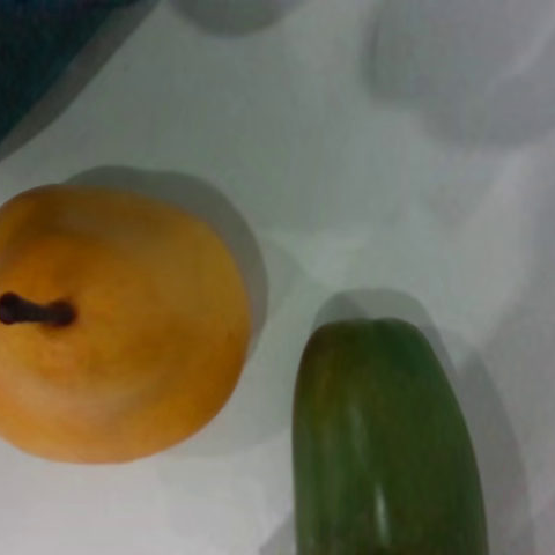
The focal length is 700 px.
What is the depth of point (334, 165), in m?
0.215
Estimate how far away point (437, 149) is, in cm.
21.1
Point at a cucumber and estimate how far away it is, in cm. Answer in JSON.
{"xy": [386, 444], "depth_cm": 16.4}
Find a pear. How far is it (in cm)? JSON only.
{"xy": [97, 325], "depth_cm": 14.5}
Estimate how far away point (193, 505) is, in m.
0.218
